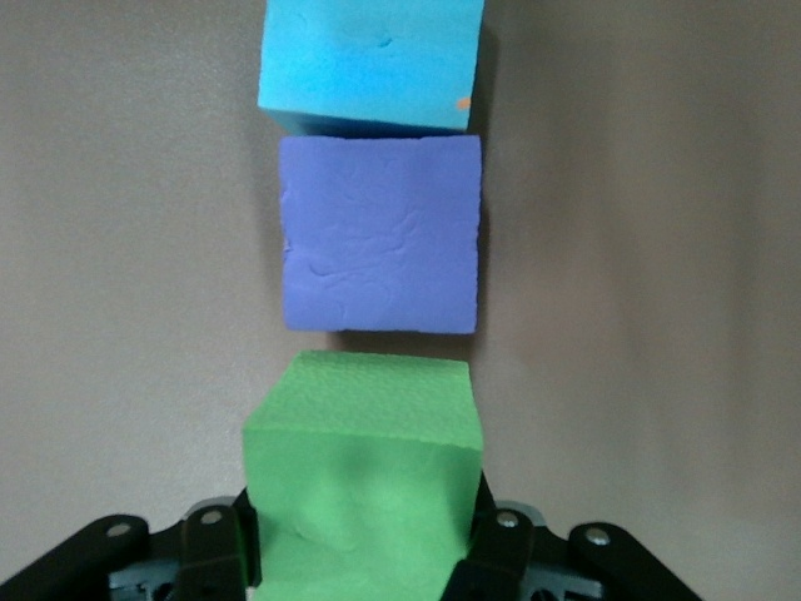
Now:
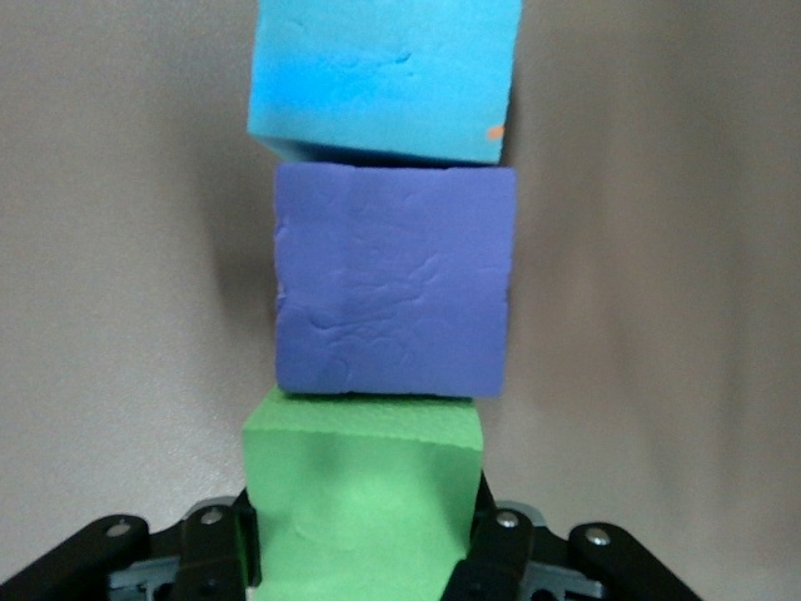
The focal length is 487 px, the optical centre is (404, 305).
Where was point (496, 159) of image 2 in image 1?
[464, 126]
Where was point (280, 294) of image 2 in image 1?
[286, 247]
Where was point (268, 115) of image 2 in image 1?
[273, 93]
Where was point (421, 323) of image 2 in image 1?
[403, 270]
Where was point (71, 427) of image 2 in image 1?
[110, 373]
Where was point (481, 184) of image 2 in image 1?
[453, 150]
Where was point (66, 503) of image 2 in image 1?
[106, 440]
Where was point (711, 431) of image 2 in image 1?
[685, 386]
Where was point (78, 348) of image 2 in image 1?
[114, 304]
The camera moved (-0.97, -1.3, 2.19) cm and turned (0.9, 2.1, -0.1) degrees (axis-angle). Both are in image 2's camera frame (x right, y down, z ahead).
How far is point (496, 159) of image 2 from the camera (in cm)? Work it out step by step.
Match in image 1: (464, 126)
Lens distortion: small
Corrected for the turn = (464, 126) rotated by (-0.9, -2.1, 0.1) degrees = (446, 135)
Parallax in x = 446 - 496 = -50 px
Pixels from centre = 446 - 404 = 42 px
Depth = (focal length * move right - pixels from centre * move ahead) / parallax = (487 * (-0.97) - 42 * 2.19) / (-50) = (-472.39 - 91.98) / (-50) = -564.37 / (-50) = 11.3 cm
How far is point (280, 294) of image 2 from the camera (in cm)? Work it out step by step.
Match in image 1: (286, 247)
Lens distortion: small
Corrected for the turn = (286, 247) rotated by (-0.9, -2.1, 0.1) degrees = (267, 254)
Parallax in y = 254 - 294 = -40 px
Pixels from centre = 254 - 305 = -51 px
Depth = (focal length * move down - pixels from centre * move ahead) / parallax = (487 * (-1.3) - (-51) * 2.19) / (-40) = (-633.1 - (-111.69)) / (-40) = -521.41 / (-40) = 13.0 cm
